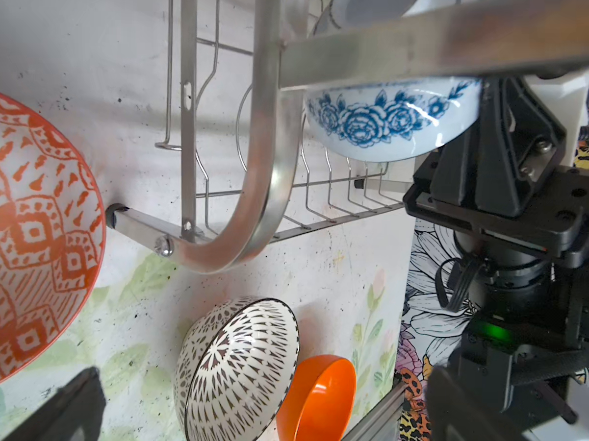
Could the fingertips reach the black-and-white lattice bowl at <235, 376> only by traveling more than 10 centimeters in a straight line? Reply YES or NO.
YES.
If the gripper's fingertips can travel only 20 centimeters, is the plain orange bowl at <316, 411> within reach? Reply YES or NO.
NO.
